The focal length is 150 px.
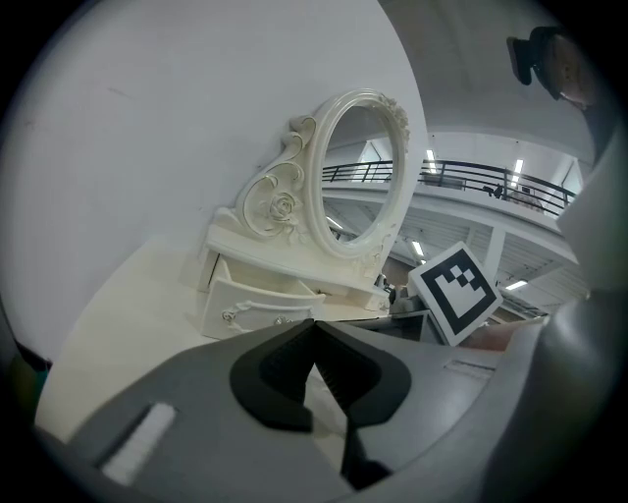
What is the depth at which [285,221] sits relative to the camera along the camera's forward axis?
347 millimetres

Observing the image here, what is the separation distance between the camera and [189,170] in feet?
0.738

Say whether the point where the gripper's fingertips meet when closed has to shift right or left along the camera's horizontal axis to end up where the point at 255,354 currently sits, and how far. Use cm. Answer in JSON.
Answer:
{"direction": "left", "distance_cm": 3.5}

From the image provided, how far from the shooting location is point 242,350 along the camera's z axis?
0.061 meters

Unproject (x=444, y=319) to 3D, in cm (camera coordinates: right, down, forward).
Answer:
(8.7, 4.6, 7.4)

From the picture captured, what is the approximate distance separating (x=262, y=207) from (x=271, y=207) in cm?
2.2

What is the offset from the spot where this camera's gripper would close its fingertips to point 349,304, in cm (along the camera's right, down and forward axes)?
(14.1, 16.6, 46.8)

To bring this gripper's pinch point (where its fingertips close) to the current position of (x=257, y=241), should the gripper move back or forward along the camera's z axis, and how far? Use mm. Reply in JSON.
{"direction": "forward", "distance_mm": 224}

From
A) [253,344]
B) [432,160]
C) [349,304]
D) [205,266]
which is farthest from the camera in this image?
[432,160]

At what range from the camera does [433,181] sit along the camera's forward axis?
264.7 cm

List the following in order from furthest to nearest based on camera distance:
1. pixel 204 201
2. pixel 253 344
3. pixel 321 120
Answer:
pixel 321 120 → pixel 204 201 → pixel 253 344

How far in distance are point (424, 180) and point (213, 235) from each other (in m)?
4.181

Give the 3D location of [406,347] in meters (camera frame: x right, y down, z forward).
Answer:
(0.048, 0.050, 0.061)

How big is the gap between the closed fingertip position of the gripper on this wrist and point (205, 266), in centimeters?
18.9

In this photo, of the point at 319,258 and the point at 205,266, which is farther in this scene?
the point at 319,258

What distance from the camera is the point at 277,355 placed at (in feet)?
0.213

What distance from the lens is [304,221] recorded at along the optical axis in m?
0.393

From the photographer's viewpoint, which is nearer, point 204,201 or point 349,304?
point 204,201

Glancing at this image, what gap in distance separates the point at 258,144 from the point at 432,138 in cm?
534.2

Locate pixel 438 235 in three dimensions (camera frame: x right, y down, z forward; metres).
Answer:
(3.438, -0.425, 3.363)

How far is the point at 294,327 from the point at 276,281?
0.196 metres

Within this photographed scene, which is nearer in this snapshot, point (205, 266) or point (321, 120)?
point (205, 266)

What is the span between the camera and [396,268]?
229.81 inches

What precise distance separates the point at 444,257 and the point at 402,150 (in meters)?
0.747

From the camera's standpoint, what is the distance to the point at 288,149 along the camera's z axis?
310 millimetres

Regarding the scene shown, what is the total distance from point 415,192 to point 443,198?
60.9cm

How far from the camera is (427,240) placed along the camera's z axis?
4.012 m
